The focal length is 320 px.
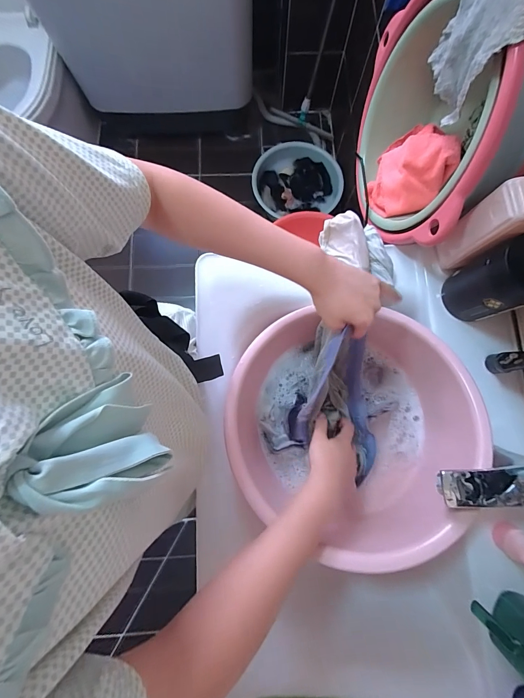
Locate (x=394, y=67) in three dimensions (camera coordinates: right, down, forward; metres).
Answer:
(0.227, -0.484, 0.501)

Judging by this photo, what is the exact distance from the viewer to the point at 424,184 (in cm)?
54.4

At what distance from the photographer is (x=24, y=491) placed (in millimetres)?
166

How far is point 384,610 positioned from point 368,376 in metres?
0.362

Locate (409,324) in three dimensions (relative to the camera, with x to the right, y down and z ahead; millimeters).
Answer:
(228, -41, 489)

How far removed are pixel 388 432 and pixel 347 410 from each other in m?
0.090

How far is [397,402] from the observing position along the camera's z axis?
1.817 feet

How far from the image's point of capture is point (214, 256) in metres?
0.534

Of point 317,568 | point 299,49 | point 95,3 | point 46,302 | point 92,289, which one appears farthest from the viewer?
point 299,49

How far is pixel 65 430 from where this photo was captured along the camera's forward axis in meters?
0.194

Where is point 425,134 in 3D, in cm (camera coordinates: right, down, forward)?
(28.5, -37.7, 52.0)

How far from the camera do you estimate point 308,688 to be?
47.5 centimetres

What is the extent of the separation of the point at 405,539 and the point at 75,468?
15.25 inches

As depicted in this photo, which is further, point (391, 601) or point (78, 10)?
point (78, 10)

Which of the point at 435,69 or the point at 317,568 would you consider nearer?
the point at 435,69

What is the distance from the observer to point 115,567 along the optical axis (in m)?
0.232

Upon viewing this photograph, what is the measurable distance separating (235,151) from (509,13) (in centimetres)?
139.8

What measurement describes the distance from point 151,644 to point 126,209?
369mm

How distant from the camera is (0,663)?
0.159 meters

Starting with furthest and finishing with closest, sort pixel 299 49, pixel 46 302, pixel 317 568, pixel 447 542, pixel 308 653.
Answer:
1. pixel 299 49
2. pixel 317 568
3. pixel 308 653
4. pixel 447 542
5. pixel 46 302

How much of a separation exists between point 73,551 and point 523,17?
585 millimetres

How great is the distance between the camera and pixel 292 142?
138.5 centimetres

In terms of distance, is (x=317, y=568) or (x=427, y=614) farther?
(x=317, y=568)
